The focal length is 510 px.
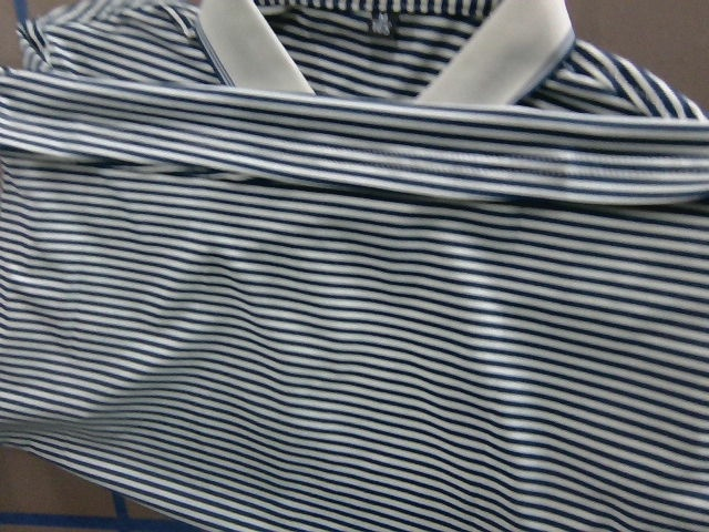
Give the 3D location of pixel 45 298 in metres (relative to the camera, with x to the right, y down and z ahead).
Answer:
(-0.199, 0.022, 0.329)

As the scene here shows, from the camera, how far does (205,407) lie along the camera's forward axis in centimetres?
31.8

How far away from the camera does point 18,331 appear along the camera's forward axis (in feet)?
1.112

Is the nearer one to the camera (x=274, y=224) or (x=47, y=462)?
(x=274, y=224)

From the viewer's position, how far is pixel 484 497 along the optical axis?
276 mm

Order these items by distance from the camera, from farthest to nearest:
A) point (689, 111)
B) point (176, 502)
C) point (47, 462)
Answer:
point (47, 462), point (176, 502), point (689, 111)

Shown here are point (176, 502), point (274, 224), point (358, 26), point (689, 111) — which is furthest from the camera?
point (176, 502)

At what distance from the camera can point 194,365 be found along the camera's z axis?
0.313 metres

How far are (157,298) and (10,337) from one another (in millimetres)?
118

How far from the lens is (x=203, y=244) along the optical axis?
29.3cm

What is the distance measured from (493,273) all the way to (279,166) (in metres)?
0.126

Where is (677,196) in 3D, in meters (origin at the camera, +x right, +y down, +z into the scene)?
(0.146, -0.031, 0.232)

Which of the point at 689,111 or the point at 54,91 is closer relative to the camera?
the point at 689,111

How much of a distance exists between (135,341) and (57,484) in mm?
154

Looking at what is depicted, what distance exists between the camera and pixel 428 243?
0.877ft

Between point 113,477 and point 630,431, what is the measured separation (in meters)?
0.316

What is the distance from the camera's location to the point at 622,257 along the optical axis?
244mm

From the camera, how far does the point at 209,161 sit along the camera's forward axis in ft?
0.938

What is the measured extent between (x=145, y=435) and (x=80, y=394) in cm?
4.9

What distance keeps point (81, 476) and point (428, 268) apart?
0.279 meters

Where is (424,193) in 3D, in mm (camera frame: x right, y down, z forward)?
(35, -36, 262)

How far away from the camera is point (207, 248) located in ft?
0.962

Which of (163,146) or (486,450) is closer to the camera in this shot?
(486,450)
